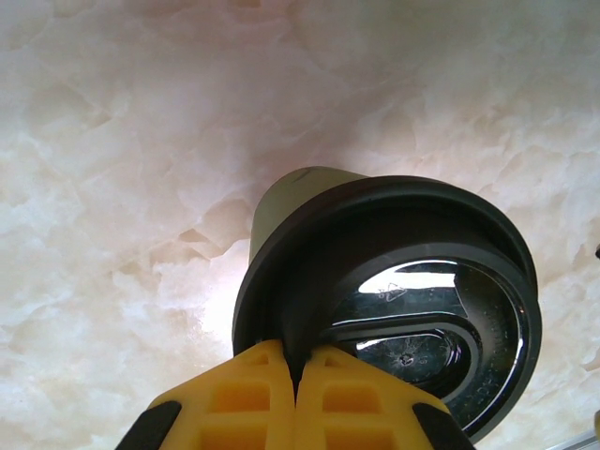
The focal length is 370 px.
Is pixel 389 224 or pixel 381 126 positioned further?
pixel 381 126

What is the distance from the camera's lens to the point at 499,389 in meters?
0.105

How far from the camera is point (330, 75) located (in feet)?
0.595

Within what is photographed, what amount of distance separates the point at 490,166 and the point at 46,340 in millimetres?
268

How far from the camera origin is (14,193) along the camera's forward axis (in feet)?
0.571

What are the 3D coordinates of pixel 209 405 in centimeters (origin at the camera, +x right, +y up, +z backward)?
(-1.5, -3.1, -6.4)

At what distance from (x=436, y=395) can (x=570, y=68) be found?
0.661 feet

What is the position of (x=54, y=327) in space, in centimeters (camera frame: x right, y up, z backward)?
(-13.0, -5.4, -19.8)

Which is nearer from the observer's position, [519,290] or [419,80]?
[519,290]

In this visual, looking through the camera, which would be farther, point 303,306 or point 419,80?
point 419,80

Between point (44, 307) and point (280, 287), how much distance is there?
0.544 feet

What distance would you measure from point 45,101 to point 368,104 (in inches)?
6.00

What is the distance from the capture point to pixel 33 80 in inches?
6.32

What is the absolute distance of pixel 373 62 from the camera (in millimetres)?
183

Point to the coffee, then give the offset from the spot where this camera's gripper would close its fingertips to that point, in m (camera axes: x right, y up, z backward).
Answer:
[394, 300], offset (0.023, 0.017, 0.005)

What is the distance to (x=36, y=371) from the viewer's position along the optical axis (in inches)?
8.05

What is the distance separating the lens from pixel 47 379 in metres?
0.207

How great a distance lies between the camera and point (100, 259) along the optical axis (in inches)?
7.52
